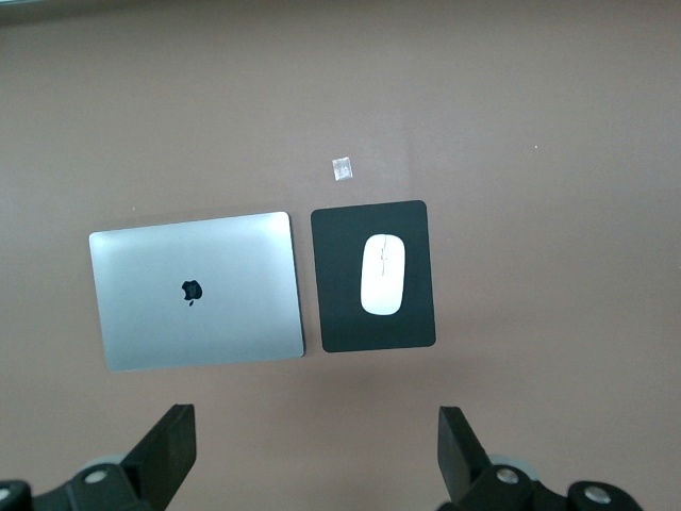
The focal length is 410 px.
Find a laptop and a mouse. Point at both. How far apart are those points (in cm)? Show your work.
Laptop: pixel (192, 287), depth ≈ 59.9 cm
Mouse: pixel (383, 275), depth ≈ 58.0 cm
Gap in the image plane ≈ 27.7 cm
Depth gap = 59.9 - 58.0 = 1.9 cm
Straight-line distance = √(gap in the image plane² + depth gap²) = √(27.7² + 1.9²) = 27.8 cm
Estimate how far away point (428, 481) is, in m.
0.604
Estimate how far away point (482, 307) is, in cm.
57.4
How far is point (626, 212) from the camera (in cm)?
54.7
